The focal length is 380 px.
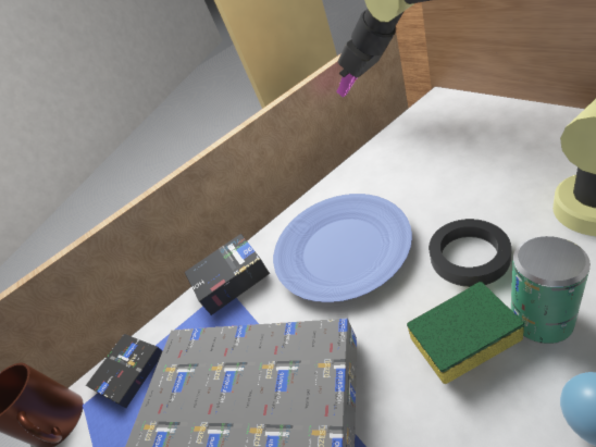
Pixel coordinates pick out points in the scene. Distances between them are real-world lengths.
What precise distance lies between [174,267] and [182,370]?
1.063ft

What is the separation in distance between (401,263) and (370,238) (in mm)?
92

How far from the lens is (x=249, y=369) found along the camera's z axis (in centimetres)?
49.4

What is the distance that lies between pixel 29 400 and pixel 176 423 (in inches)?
8.98

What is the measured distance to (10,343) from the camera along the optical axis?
673mm

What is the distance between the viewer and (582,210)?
1.697ft

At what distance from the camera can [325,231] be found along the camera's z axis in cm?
70.0

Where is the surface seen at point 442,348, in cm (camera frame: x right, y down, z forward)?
(16.8, 14.6, 44.7)

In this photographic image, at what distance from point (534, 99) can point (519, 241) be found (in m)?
0.37

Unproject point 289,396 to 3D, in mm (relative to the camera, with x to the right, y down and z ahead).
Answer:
(-10, 203, 451)

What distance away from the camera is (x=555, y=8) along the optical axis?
0.64m

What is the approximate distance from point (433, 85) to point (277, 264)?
61.0 cm

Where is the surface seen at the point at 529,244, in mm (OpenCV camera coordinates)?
(246, 22, 410)

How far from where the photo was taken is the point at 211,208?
814 millimetres

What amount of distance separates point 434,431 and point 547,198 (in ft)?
1.29

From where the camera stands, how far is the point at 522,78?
75.3cm

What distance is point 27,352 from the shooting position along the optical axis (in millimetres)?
698

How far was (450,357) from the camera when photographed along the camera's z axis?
437mm
